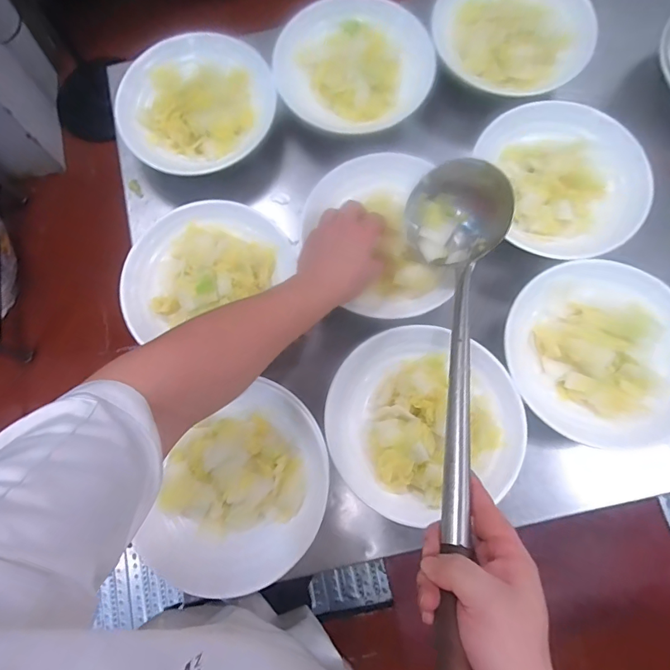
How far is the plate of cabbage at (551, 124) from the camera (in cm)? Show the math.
Endpoints: (471, 155), (647, 156)
Real span ≈ 22.8 cm
Span in the image = √((647 - 471)² + (156 - 155)²) = 176 px
Focal length ≈ 420 px
Distance from the camera = focal length · real span / span in the image = 420 · 22.8 / 176 = 54.4 cm
